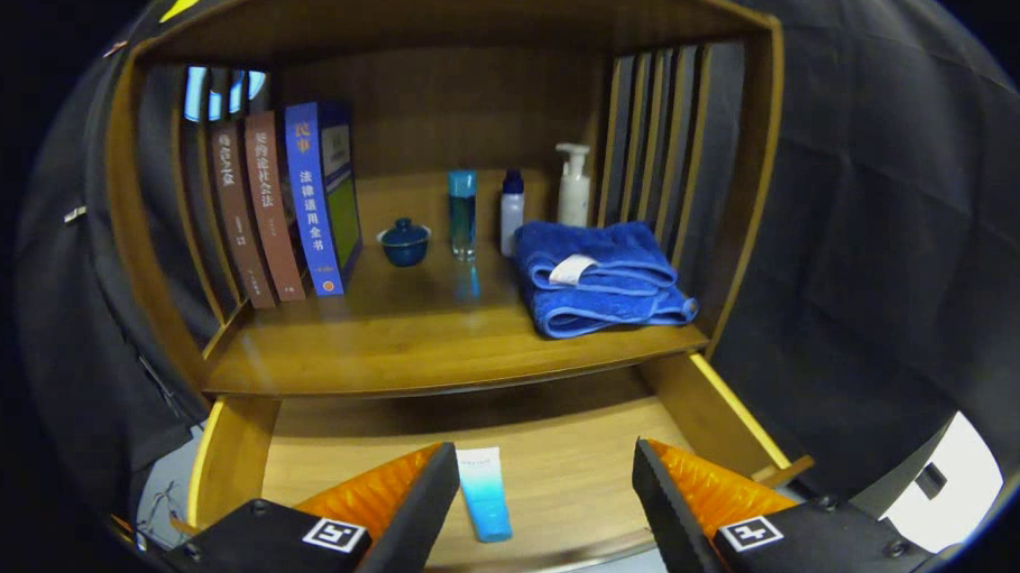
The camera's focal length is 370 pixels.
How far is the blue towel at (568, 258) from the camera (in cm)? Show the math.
Physical size ≈ 16.3 cm
Opposite edges: (515, 258), (666, 260)
Apparent size = √((666 − 515)² + (260 − 258)²) = 151 px
Distance from the camera = focal length × physical size / apparent size = 370 × 16.3 / 151 = 39.9 cm
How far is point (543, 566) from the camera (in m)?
0.171
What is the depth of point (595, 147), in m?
0.546
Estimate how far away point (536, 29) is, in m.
0.345
